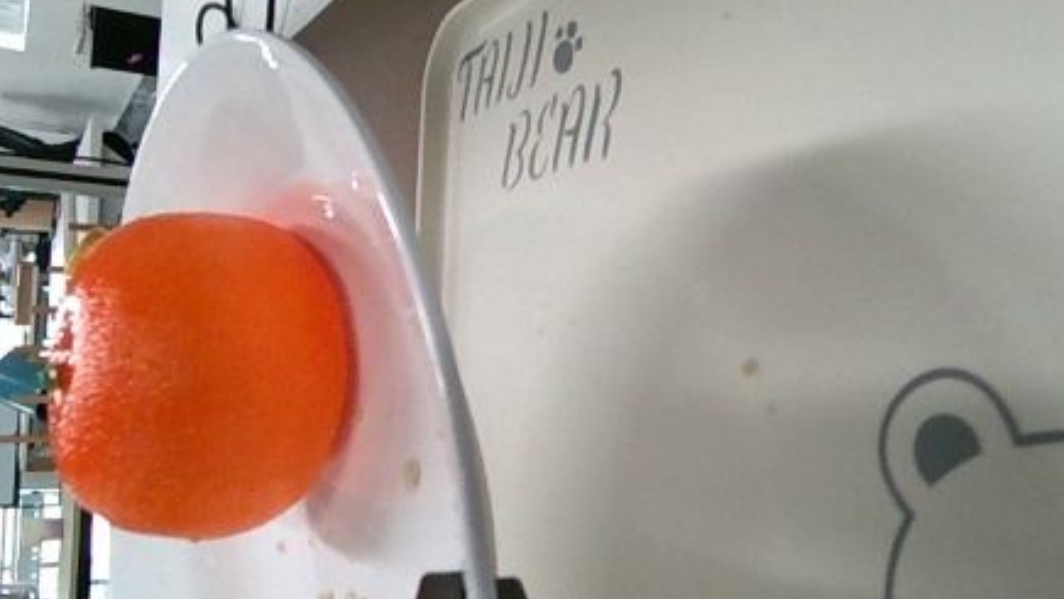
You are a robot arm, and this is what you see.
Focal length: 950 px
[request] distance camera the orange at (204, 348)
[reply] 191 mm or so.
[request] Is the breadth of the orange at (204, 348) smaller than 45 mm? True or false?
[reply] False.
